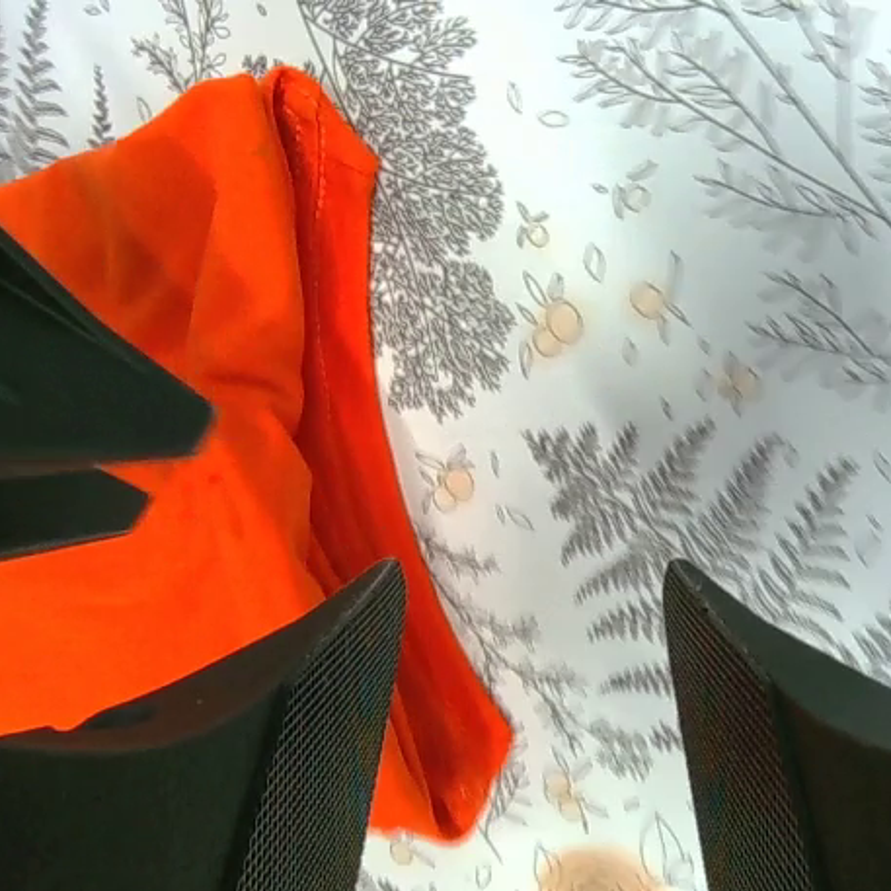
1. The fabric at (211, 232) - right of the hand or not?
no
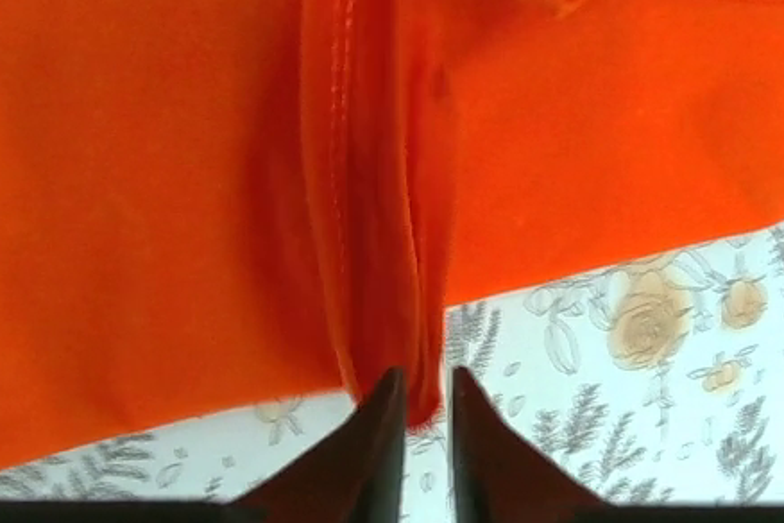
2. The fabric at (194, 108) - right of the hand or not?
no
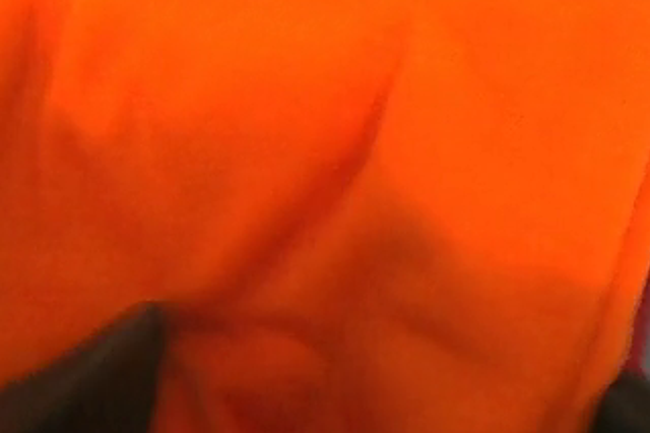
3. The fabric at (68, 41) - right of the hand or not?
no
